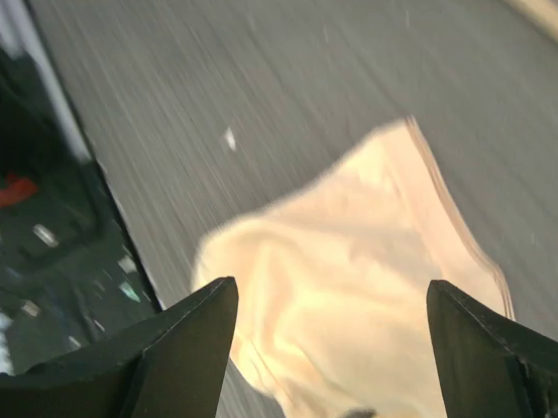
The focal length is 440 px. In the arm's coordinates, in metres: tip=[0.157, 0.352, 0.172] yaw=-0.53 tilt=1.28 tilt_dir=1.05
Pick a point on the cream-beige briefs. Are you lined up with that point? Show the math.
Cream-beige briefs: at (349, 282)
Going straight down, the gripper lands at: (343, 346)
Error right in the image ≈ 0.004 m
Error up in the image ≈ 0.038 m
Image right, in the arm's axes = (cos(yaw), sin(yaw)) = (cos(-0.53), sin(-0.53)) = (0.863, -0.506)
Image up, in the arm's axes = (-sin(yaw), cos(yaw)) = (0.506, 0.863)
Move = error right · image right + error up · image up = 0.004 · (0.863, -0.506) + 0.038 · (0.506, 0.863) = (0.023, 0.031) m
Goal = tip + move = (0.157, 0.352) + (0.023, 0.031) = (0.180, 0.383) m
Length of the move = √(0.023² + 0.031²) = 0.039 m
Lined up (within 0.02 m)? 0.039 ≥ 0.02, so no
